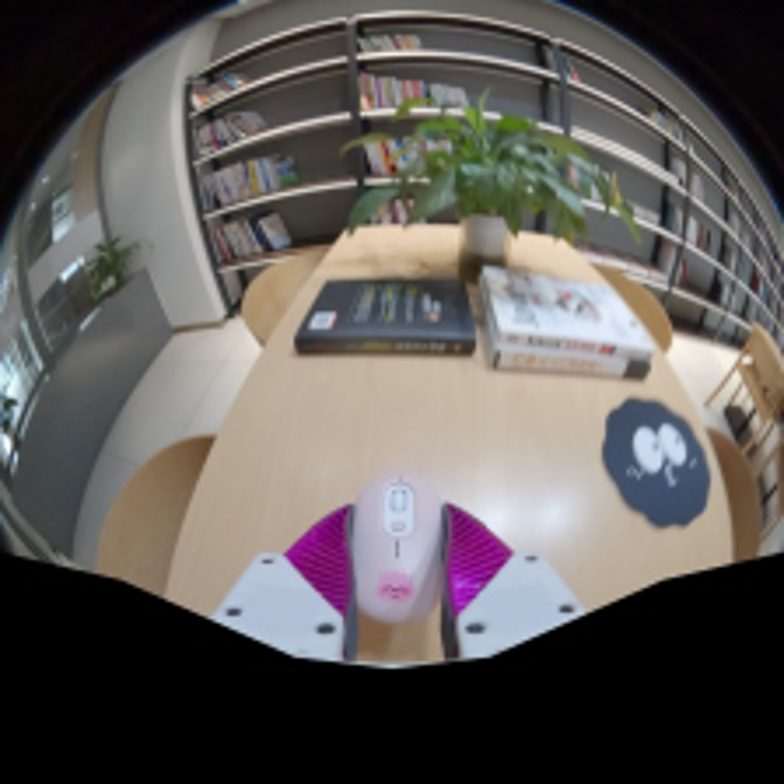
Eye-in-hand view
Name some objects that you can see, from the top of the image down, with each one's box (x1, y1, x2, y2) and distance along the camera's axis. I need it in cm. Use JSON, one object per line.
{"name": "green potted plant", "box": [350, 91, 640, 284], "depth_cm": 32.0}
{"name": "white book", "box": [259, 214, 290, 248], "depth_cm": 172.4}
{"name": "wooden chair", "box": [242, 252, 322, 343], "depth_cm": 70.6}
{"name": "white book", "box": [480, 266, 654, 360], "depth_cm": 39.4}
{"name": "black book", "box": [294, 280, 476, 354], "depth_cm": 43.2}
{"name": "white book", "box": [480, 287, 651, 378], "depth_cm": 36.7}

